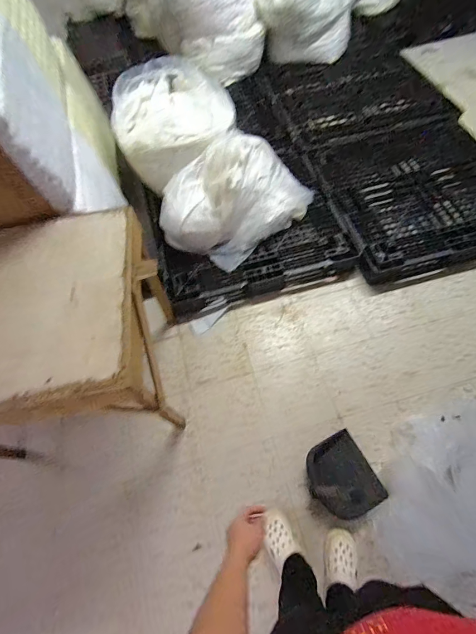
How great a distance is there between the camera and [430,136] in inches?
80.19

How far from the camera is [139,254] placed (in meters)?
1.035

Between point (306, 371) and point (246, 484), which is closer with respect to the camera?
point (246, 484)

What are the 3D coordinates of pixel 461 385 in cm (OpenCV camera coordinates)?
(95.8, 29.6, 137.0)

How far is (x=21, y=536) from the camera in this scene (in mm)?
1213

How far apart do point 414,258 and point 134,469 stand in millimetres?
1643

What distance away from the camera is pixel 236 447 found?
1.322m

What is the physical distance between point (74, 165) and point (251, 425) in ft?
4.002

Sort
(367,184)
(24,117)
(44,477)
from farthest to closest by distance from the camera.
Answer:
(367,184) → (44,477) → (24,117)

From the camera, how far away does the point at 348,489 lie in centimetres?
118.5

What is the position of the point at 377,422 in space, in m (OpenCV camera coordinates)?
(0.575, 0.433, 1.315)

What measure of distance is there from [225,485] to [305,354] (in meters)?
0.648

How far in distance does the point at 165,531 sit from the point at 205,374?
622mm

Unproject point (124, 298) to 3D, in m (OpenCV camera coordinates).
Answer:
(-0.311, -0.050, 0.875)

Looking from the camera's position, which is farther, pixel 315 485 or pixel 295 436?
pixel 295 436

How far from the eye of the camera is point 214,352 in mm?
1525

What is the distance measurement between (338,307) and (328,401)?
486mm

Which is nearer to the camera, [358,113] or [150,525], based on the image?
[150,525]

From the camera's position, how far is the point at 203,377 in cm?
147.3

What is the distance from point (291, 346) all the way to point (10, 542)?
53.23 inches

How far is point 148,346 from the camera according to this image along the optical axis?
3.120 ft

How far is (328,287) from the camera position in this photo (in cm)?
164.7

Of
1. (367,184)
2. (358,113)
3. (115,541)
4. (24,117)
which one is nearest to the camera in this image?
(24,117)
